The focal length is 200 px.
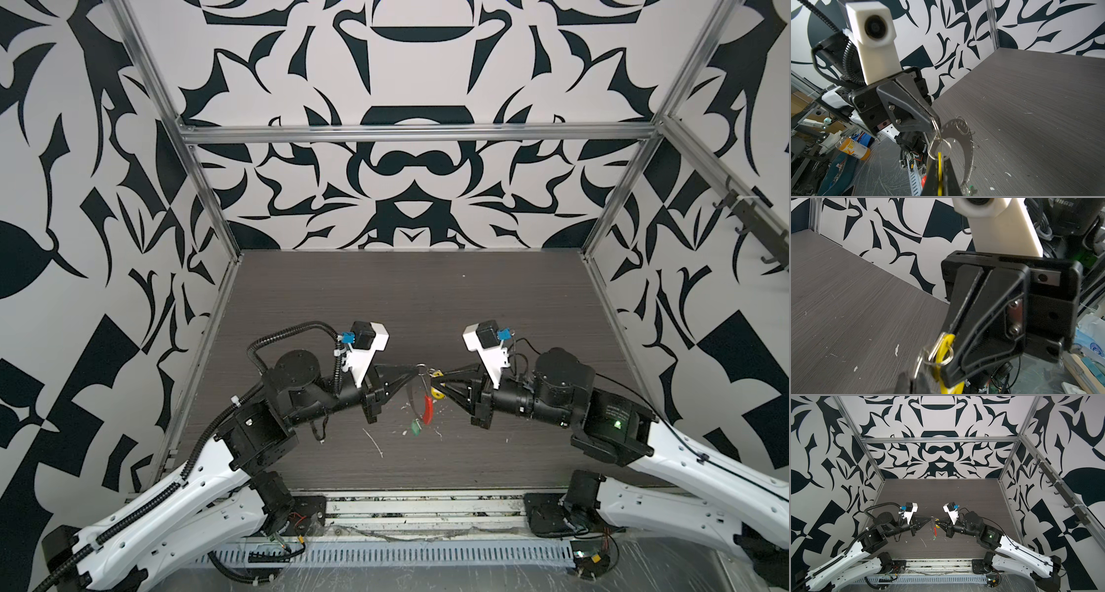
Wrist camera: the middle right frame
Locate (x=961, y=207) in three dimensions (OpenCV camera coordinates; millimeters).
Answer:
(8, -56, 134)

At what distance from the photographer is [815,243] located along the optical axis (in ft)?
2.25

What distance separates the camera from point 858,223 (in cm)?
75.0

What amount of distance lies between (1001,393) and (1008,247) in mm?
407

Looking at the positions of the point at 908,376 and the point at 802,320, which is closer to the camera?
the point at 908,376

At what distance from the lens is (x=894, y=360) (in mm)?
492

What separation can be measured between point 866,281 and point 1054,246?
582 millimetres

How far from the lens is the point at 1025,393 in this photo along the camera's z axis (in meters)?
0.60

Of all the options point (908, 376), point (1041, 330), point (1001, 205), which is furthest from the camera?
point (1041, 330)

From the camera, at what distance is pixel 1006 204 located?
0.12 m

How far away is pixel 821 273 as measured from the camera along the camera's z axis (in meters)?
0.59

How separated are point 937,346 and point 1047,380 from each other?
650 millimetres

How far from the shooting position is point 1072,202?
0.612 ft

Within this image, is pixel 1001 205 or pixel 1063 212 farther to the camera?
pixel 1063 212

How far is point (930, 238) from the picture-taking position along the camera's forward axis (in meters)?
0.73

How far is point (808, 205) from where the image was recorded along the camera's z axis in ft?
2.33

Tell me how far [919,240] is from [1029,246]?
24.63 inches

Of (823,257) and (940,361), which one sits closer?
(940,361)

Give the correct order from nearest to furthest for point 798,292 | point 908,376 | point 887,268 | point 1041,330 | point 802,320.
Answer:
point 908,376 < point 1041,330 < point 802,320 < point 798,292 < point 887,268

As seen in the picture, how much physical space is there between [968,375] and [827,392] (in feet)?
1.18

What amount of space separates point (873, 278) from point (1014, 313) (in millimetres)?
615

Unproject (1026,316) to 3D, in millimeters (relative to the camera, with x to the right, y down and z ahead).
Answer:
(54, 12, 162)

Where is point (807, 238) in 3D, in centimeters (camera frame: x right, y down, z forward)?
(-55.0, -20.9, 69.0)
